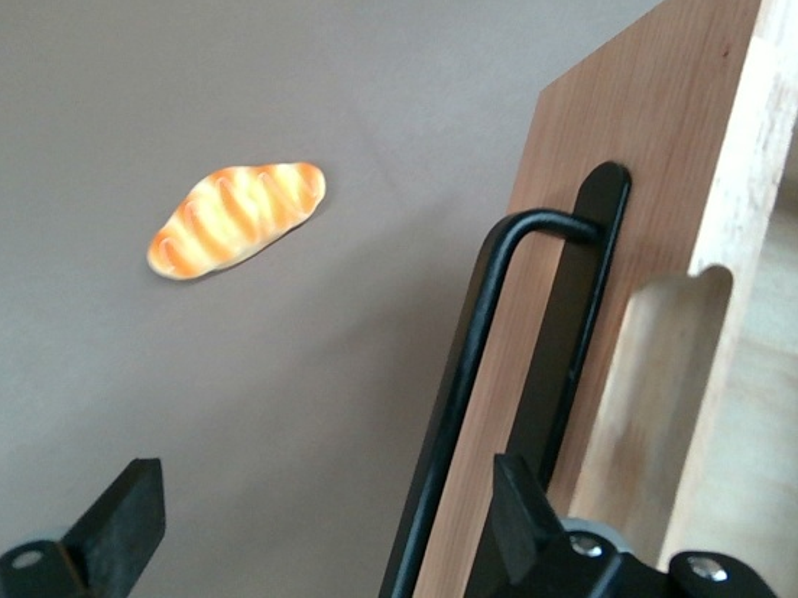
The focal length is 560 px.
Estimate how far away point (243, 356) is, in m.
0.414
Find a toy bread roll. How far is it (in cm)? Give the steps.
Pixel: (236, 220)
Edges: (150, 267), (310, 163)
Apparent size = sqrt((310 - 150)^2 + (267 - 163)^2) = 191 px
True size ≈ 13.3 cm
Distance = focal length * true size / apparent size = 560 * 13.3 / 191 = 39.0 cm
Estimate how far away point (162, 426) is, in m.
0.408
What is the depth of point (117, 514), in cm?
12.0
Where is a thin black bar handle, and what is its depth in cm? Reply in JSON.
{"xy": [477, 338], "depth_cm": 16.8}
